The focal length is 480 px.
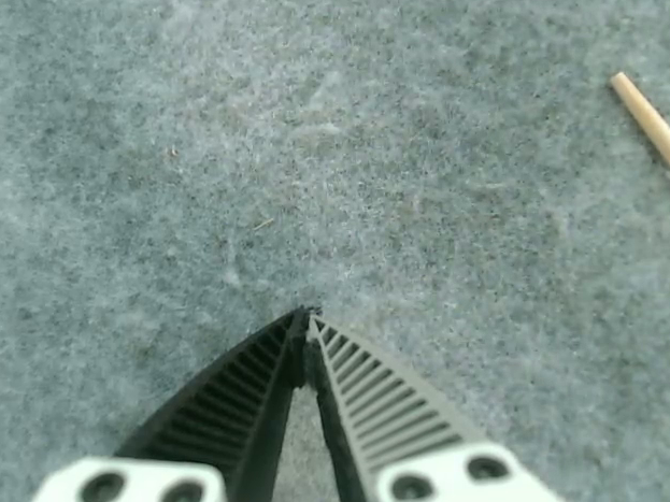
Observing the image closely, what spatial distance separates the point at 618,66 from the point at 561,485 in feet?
0.392

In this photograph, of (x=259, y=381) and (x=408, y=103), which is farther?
(x=408, y=103)

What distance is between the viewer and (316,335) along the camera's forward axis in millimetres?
115

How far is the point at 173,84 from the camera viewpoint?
143mm

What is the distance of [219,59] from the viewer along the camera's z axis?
0.144 metres

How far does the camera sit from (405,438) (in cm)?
8.1

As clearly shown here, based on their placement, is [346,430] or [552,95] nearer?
[346,430]

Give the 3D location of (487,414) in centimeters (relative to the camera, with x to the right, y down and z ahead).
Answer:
(4.1, 4.4, 13.3)

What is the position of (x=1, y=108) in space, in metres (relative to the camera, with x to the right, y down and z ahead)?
(-0.099, -0.042, 0.143)

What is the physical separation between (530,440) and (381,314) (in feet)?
0.170

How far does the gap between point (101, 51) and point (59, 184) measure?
4.2cm

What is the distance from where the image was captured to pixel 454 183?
0.139m

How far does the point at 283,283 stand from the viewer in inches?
5.38

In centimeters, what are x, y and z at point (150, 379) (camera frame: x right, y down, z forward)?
(-5.1, 3.5, 13.4)

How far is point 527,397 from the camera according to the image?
0.437 feet

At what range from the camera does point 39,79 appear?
0.144m

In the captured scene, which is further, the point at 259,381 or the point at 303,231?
the point at 303,231

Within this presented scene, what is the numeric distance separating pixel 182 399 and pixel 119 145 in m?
0.084

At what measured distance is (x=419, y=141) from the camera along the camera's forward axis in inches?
5.53

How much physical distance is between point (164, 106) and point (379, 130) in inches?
2.49

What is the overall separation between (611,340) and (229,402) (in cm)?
10.5
